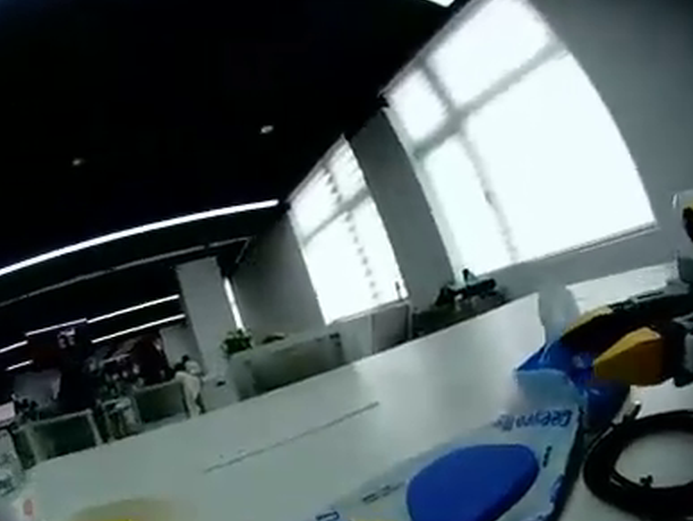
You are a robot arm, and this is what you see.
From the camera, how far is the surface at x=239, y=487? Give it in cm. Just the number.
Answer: 34.8
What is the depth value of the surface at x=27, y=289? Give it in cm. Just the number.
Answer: 352.2
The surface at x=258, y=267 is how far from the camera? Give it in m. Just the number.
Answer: 5.619
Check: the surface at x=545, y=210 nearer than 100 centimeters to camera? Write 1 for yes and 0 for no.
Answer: 0
